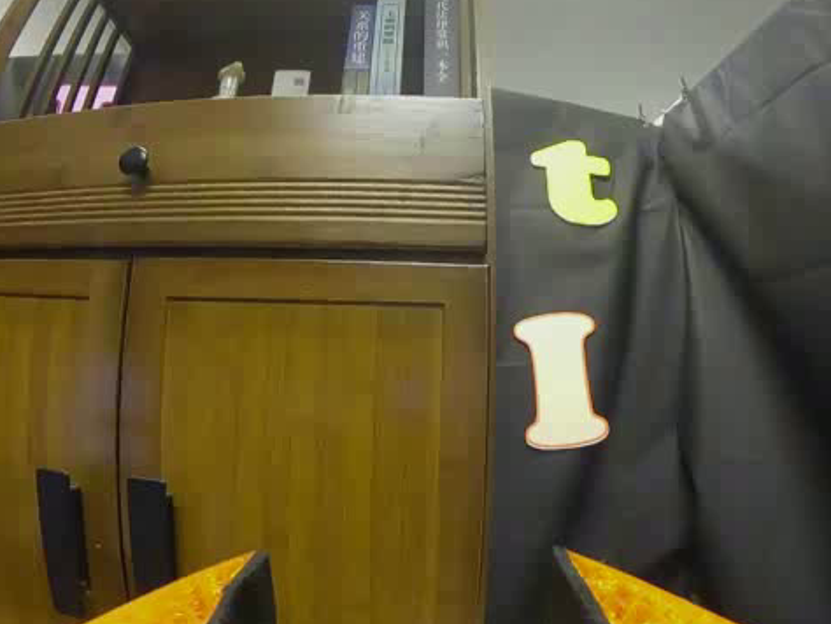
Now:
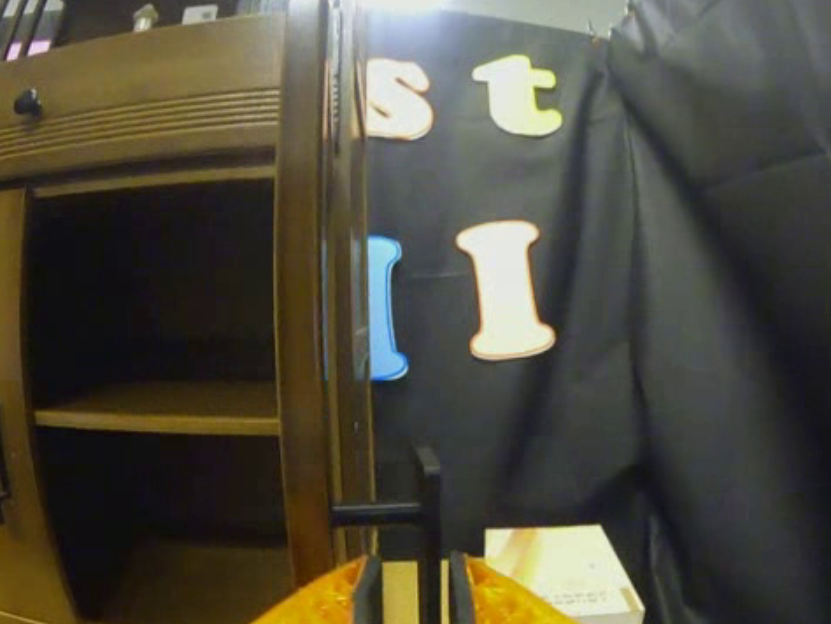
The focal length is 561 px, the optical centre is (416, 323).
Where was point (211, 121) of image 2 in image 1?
[352, 211]
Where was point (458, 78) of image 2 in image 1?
[516, 162]
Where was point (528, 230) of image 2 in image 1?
[585, 322]
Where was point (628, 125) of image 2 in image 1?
[680, 216]
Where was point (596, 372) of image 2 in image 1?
[645, 461]
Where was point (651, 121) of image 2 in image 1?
[705, 213]
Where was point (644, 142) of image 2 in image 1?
[697, 234]
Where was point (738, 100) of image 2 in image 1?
[799, 196]
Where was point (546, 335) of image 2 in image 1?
[600, 426]
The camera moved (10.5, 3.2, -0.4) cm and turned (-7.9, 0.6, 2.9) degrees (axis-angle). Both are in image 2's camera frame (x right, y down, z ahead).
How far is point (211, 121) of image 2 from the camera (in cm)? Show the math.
Same point in image 1: (352, 211)
Lens distortion: too large to triangulate
Depth ≈ 40.3 cm
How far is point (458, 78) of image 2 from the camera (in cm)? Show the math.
Same point in image 1: (516, 162)
Lens distortion: too large to triangulate
Depth ≈ 122.5 cm
